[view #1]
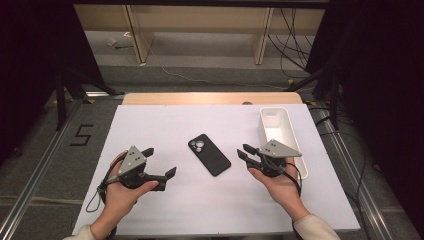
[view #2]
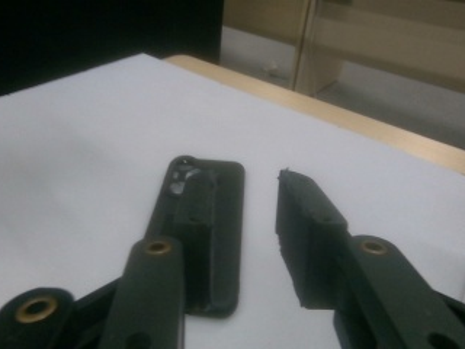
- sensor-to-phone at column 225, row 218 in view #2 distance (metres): 0.27
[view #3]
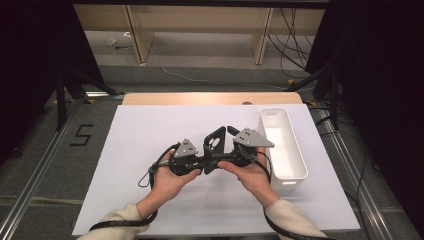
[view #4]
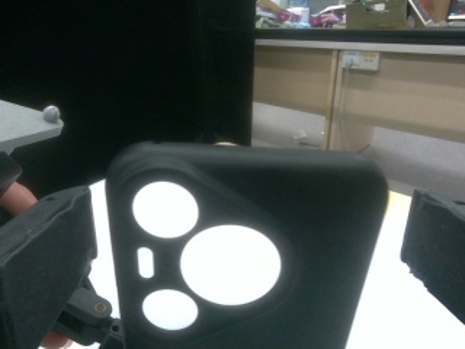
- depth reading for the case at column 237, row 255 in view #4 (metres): 0.08
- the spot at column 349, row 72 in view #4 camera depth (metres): 1.55
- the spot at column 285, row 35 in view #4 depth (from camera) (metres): 1.19
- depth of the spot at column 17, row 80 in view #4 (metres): 0.94
